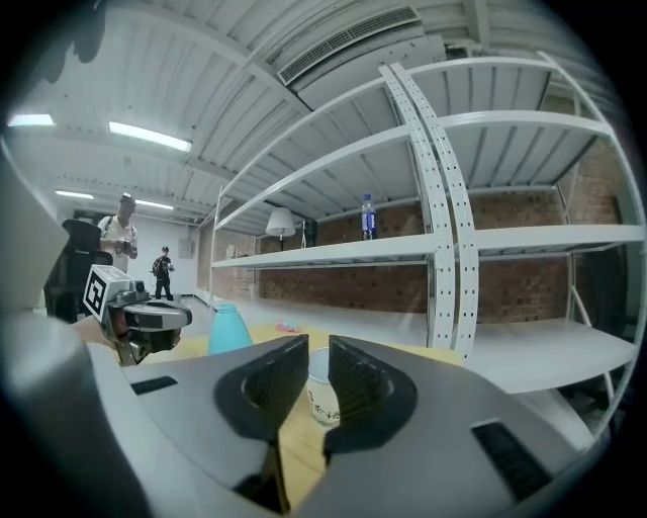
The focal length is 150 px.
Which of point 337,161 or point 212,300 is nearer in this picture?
point 337,161

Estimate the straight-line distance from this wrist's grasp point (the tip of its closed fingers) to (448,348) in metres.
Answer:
0.443

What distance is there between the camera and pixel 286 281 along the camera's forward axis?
1659 mm

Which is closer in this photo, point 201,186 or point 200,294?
point 201,186

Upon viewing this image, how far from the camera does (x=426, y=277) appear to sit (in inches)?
34.66

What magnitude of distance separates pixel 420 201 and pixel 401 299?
682 millimetres

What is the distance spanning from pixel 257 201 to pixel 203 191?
3343mm

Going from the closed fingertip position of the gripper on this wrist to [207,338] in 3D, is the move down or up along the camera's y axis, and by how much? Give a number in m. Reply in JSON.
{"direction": "down", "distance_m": 0.179}

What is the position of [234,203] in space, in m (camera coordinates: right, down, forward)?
(-1.800, -1.166, 2.827)

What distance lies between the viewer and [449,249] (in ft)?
1.094

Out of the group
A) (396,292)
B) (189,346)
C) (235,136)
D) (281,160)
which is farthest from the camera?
(235,136)

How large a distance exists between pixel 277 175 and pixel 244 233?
33.29 inches

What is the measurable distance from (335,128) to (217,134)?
1964 millimetres

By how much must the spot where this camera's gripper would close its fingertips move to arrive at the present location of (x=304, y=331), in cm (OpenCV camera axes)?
(-4.4, 17.8, 35.9)

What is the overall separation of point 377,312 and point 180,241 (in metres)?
5.971

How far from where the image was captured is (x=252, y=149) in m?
1.994

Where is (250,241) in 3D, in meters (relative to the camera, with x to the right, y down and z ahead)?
(-1.073, -0.283, 2.198)

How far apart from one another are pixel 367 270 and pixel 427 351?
86.4 centimetres

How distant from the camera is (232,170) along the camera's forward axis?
2429 millimetres

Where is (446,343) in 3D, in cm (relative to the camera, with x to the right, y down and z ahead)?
(33.9, 22.6, 31.2)

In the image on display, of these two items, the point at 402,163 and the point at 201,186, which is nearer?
the point at 402,163

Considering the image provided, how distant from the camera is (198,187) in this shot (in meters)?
2.754

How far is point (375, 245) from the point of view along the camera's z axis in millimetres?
460

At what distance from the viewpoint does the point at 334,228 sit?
1.341 m

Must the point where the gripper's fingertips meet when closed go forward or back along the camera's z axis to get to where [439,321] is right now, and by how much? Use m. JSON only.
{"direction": "forward", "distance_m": 0.228}

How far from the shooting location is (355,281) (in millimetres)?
1185

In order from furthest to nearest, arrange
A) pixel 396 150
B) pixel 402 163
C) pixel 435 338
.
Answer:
pixel 402 163
pixel 396 150
pixel 435 338
